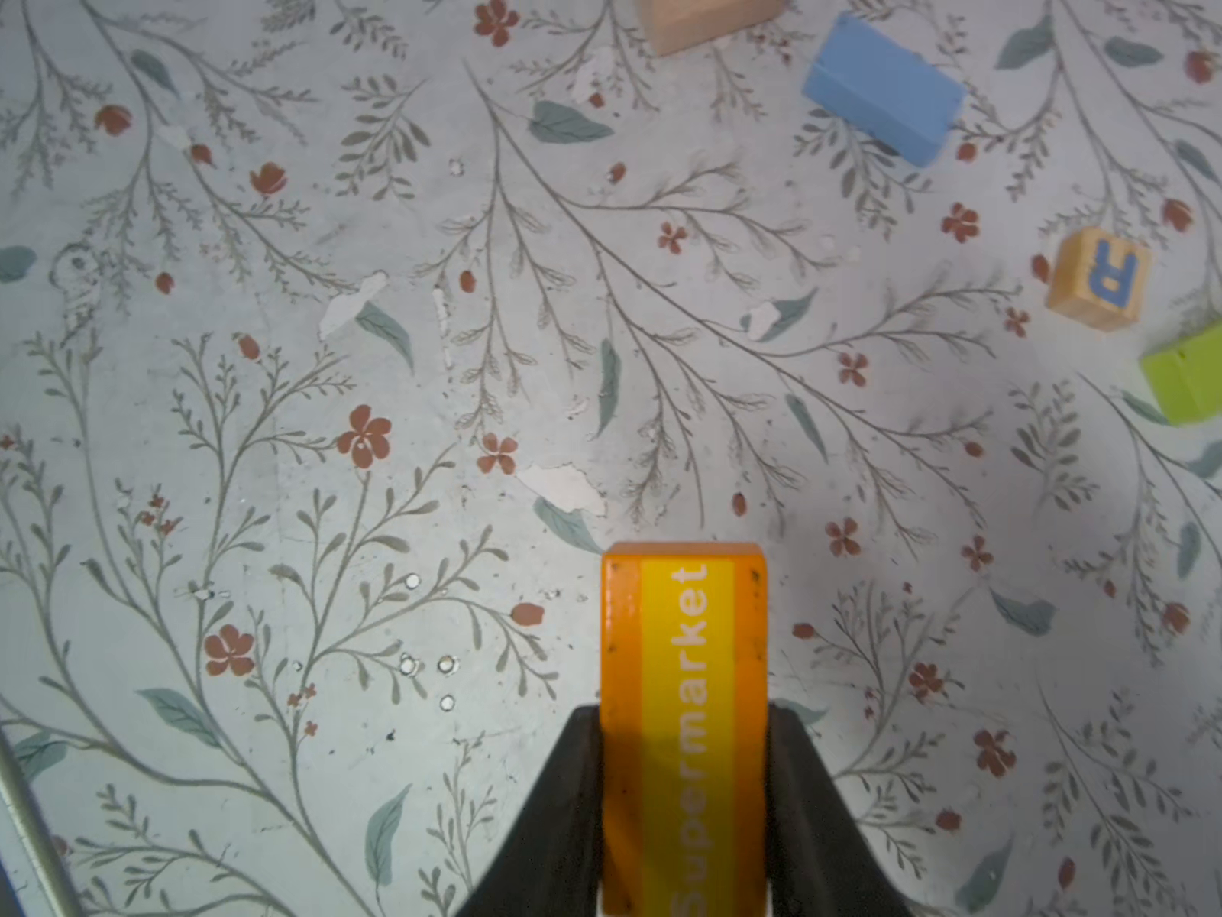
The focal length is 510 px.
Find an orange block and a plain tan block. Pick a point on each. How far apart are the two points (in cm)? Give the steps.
Orange block: pixel (683, 651), depth ≈ 8.3 cm
Plain tan block: pixel (667, 33), depth ≈ 20.3 cm
Gap in the image plane ≈ 18.5 cm
Depth gap = 20.3 − 8.3 = 12.0 cm
Distance = √(gap in the image plane² + depth gap²) = √(18.5² + 12.0²) = 22.1 cm
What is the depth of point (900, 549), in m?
0.20
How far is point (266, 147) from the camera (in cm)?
19.1
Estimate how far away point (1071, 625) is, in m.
0.20
